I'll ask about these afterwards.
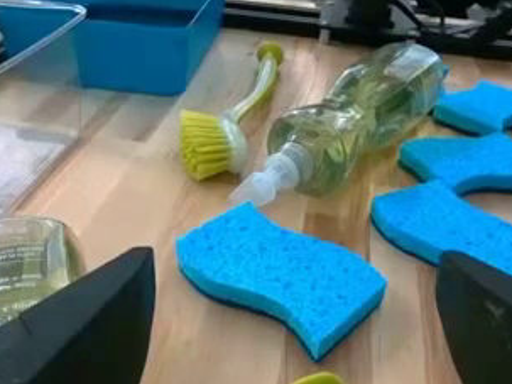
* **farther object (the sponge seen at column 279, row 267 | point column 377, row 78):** Point column 377, row 78
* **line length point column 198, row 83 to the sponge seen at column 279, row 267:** 12.1 in
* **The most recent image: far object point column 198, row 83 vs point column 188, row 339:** Point column 198, row 83
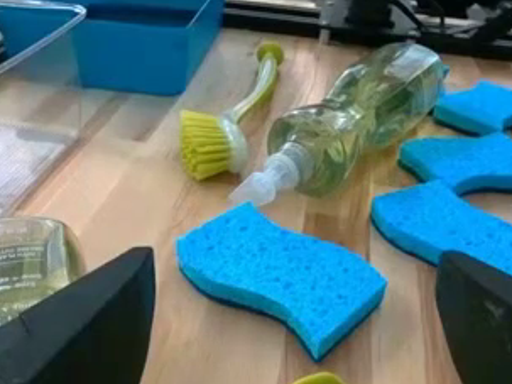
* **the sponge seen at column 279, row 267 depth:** 11.9 in
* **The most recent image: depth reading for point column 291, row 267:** 11.9 in
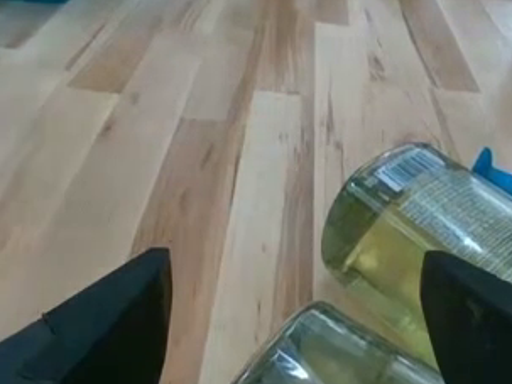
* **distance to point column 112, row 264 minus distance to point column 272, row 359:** 4.1 in
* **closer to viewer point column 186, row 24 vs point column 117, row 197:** Point column 117, row 197
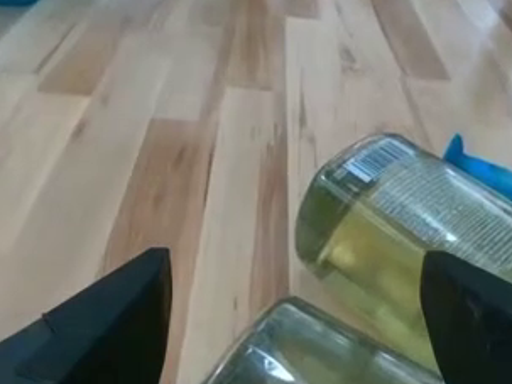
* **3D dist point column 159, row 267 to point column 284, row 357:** 3.0 in
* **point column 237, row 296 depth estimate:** 9.9 in
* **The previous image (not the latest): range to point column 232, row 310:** 9.7 in
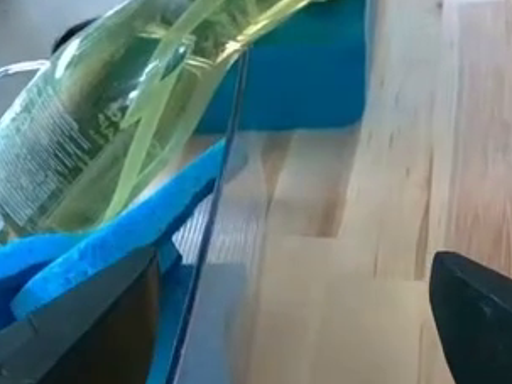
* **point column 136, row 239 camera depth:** 8.0 in
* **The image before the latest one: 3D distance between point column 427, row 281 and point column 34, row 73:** 14.2 in
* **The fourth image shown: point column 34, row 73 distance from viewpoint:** 15.5 in
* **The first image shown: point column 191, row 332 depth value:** 11.1 in
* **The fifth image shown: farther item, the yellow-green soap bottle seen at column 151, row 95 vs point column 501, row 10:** Point column 501, row 10
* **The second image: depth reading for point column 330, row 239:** 14.0 in
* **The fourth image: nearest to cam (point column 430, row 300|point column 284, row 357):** Point column 430, row 300
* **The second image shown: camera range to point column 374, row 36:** 27.1 in
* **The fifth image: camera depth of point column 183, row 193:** 8.7 in
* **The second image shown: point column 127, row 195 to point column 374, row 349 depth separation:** 4.0 in
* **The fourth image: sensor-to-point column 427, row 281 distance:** 4.2 in
